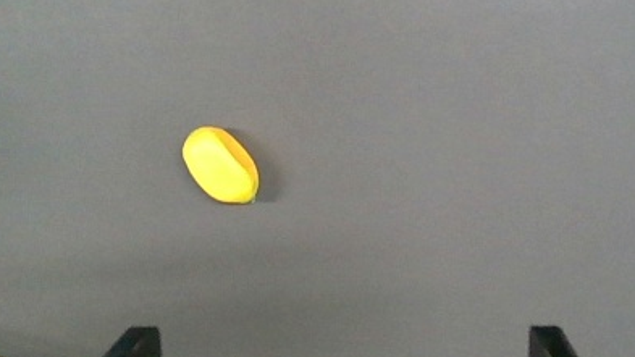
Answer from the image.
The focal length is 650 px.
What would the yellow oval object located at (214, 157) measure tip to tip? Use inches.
3.2

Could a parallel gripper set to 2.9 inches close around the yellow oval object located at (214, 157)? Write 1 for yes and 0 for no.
1

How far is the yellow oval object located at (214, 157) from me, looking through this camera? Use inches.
22.8

